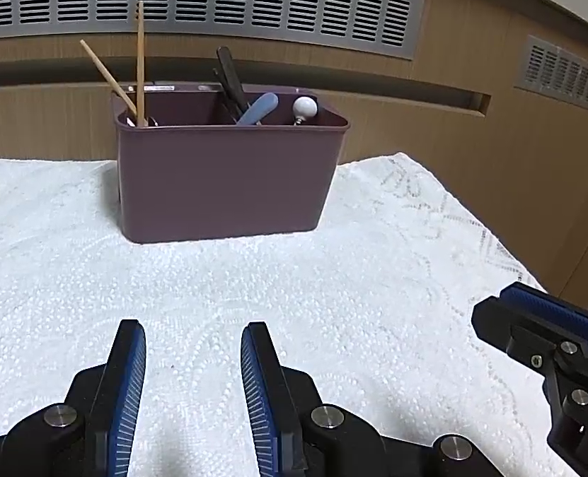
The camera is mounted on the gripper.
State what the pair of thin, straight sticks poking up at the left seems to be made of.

Wood or bamboo

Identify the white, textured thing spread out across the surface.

It is a white patterned cloth.

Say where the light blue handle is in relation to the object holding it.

The light blue handle is in the purple bin.

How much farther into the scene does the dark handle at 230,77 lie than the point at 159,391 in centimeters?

11.0cm

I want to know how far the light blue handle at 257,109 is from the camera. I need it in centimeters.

34.4cm

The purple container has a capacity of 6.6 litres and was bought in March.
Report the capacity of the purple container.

The purple container has a capacity of 6.6 litres.

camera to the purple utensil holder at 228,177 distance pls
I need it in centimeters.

33.3cm

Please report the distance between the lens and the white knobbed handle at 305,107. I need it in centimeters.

37.7cm

